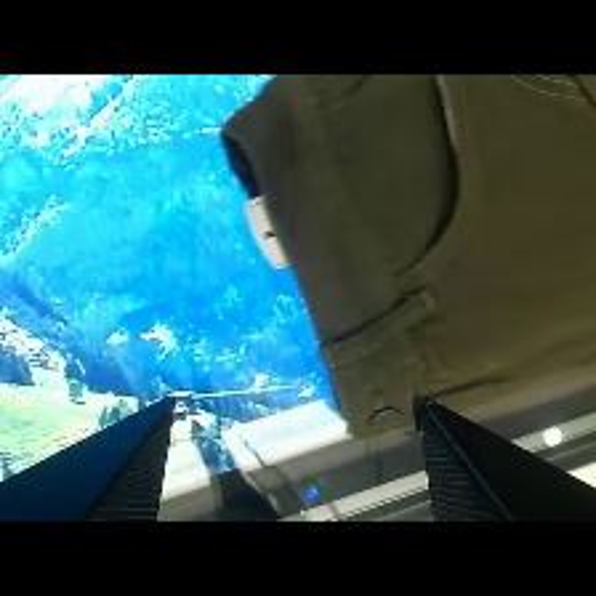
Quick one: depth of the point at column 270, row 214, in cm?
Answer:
Approx. 24.1 cm.
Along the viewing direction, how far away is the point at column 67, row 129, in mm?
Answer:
Approx. 219 mm.
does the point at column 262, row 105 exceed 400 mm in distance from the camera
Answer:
No.
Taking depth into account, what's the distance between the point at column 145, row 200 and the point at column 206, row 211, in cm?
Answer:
Approx. 2.3 cm.
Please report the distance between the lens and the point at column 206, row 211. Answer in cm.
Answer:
Approx. 23.8 cm.
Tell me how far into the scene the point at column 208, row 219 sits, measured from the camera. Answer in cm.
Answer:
Approx. 23.9 cm.
